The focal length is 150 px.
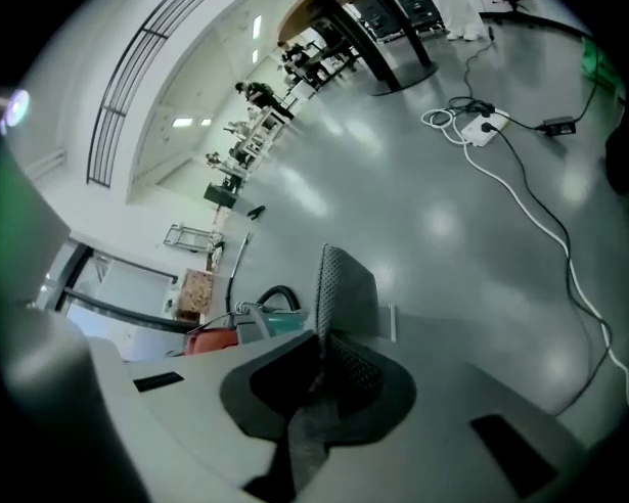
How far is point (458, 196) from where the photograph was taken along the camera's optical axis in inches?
13.12

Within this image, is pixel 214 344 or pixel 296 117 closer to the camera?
pixel 214 344

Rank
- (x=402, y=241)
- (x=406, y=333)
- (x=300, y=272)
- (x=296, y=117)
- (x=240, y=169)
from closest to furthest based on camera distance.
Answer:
(x=406, y=333)
(x=402, y=241)
(x=300, y=272)
(x=296, y=117)
(x=240, y=169)

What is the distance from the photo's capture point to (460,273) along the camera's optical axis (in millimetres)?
291

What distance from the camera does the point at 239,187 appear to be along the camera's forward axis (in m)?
5.19

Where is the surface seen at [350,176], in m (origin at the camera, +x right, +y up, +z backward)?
(0.172, 0.367, -0.699)

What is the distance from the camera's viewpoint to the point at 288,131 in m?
2.07

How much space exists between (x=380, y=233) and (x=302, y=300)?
43.0cm

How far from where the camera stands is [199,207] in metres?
3.51

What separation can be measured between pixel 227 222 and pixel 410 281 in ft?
10.82

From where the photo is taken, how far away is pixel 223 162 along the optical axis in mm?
4217

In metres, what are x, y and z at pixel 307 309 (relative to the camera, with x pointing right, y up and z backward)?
(-0.031, -0.244, -0.629)

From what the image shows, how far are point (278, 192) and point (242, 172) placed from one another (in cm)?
455.5

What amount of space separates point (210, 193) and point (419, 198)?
4.82m

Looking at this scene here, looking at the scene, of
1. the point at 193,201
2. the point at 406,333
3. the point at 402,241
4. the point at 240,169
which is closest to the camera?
the point at 406,333

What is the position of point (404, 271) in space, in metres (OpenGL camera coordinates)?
(0.257, -0.057, -0.401)

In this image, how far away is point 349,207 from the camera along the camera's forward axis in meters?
0.64

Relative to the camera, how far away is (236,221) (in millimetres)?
2210

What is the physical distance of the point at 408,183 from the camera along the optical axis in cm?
46.7

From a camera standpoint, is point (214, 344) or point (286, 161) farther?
point (286, 161)

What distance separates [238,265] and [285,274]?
887mm

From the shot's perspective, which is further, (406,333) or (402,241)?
(402,241)

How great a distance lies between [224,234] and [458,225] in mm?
3181
